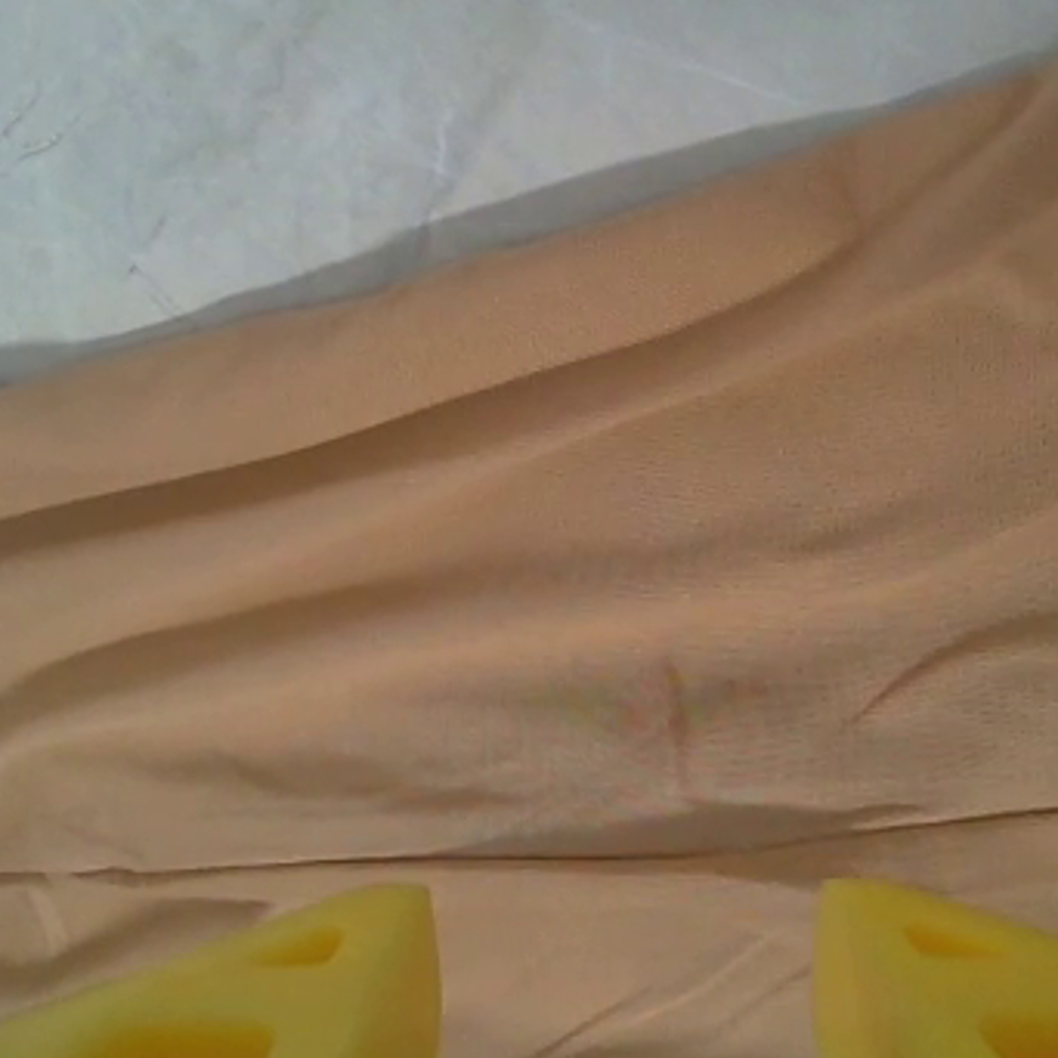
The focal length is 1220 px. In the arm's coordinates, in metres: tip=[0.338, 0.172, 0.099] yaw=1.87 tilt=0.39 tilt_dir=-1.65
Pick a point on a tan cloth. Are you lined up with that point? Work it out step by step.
Tan cloth: at (1044, 499)
Spot straight below the gripper: (839, 551)
Gap right in the image ≈ 0.025 m
Gap up in the image ≈ 0.011 m
Image right, in the arm's axes = (cos(yaw), sin(yaw)) = (cos(1.87), sin(1.87)) = (-0.295, 0.956)
Image up, in the arm's axes = (-sin(yaw), cos(yaw)) = (-0.956, -0.295)
Move = gap right × image right + gap up × image up = 0.025 × (-0.295, 0.956) + 0.011 × (-0.956, -0.295) = (-0.018, 0.021) m
Target = tip + move = (0.338, 0.172) + (-0.018, 0.021) = (0.320, 0.193) m
Length of the move = √((-0.018)² + 0.021²) = 0.028 m
Lined up (within 0.02 m)? 0.028 ≥ 0.02, so no
